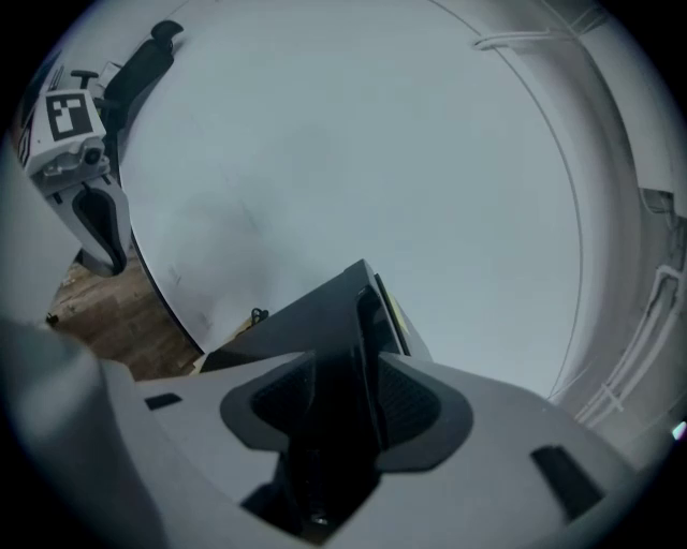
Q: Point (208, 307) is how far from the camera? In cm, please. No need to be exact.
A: Approximately 65cm.
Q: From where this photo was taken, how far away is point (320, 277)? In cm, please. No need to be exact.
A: Approximately 53cm.
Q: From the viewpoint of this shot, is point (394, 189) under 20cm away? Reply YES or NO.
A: NO.
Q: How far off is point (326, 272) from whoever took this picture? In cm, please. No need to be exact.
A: Approximately 52cm.
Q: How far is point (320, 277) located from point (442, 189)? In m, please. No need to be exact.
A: Approximately 0.47m.
